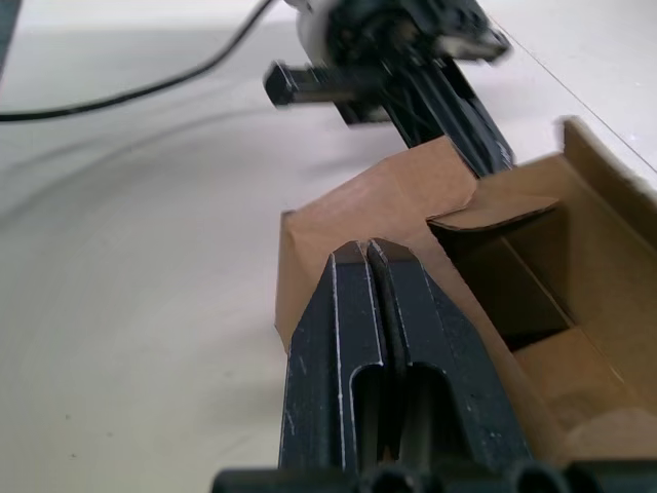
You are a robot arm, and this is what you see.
- The spot at (x=351, y=82) further away than the spot at (x=404, y=219)? True or false?
- True.
- Between the spot at (x=553, y=442) and the spot at (x=547, y=206), which is at greater depth?
- The spot at (x=547, y=206).
- Give the depth of the spot at (x=404, y=239) relative to the camera. Give it in inches.
- 4 in.
- Is the spot at (x=439, y=133) more remote from the camera than the spot at (x=376, y=345)? True or false?
- True.
